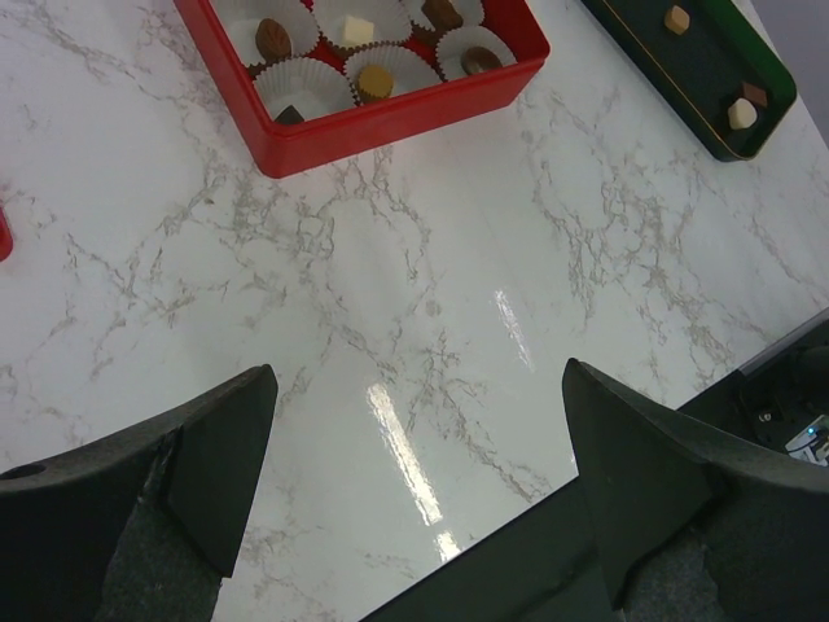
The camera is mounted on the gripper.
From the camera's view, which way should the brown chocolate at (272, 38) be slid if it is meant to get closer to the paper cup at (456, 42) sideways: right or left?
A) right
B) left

A)

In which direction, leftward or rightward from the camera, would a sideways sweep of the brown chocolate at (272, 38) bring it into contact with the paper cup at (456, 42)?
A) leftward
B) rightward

B)

